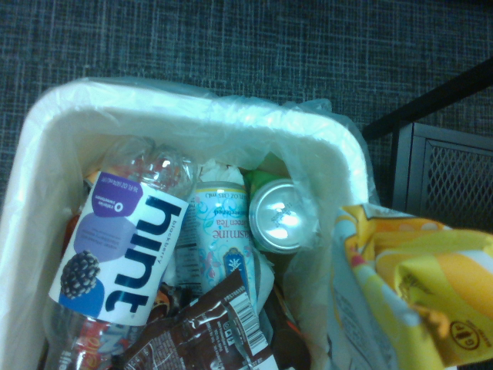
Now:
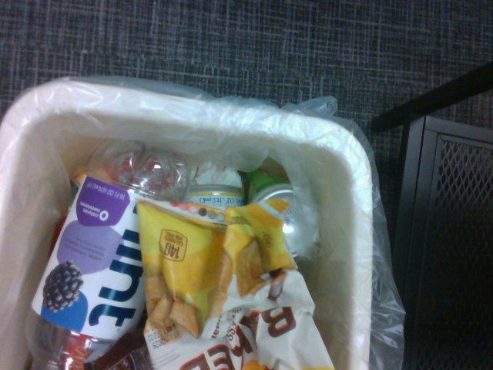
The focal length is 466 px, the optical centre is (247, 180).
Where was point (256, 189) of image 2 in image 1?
[258, 185]
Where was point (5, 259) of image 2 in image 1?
[27, 247]
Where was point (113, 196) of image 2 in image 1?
[127, 189]
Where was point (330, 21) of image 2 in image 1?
[320, 36]
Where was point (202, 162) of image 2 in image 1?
[207, 160]
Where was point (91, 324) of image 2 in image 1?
[107, 309]
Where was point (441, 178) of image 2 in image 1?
[430, 181]
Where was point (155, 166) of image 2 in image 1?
[164, 162]
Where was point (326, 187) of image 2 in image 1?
[324, 180]
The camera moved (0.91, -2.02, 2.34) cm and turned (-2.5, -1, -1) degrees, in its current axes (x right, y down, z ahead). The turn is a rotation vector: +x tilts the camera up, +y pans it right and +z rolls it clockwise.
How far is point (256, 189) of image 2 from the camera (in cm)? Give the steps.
In image 1: (258, 185)
Lens distortion: small
With the camera's turn undone = (258, 185) rotated by (2.5, 1, 1) degrees = (266, 165)
Parallax in y = 165 - 189 = -24 px
Pixels from centre = 165 - 180 = -15 px
Depth = (focal length * move down - pixels from centre * move ahead) / parallax = (466 * (-2.02) - (-15) * 2.34) / (-24) = (-941.32 - (-35.1)) / (-24) = -906.22 / (-24) = 37.8 cm
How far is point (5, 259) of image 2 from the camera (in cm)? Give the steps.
In image 1: (27, 247)
Lens distortion: small
With the camera's turn undone = (27, 247) rotated by (2.5, 1, 1) degrees = (37, 222)
Parallax in y = 222 - 259 = -37 px
Pixels from centre = 222 - 180 = 42 px
Depth = (focal length * move down - pixels from centre * move ahead) / parallax = (466 * (-2.02) - 42 * 2.34) / (-37) = (-941.32 - 98.28) / (-37) = -1039.6 / (-37) = 28.1 cm
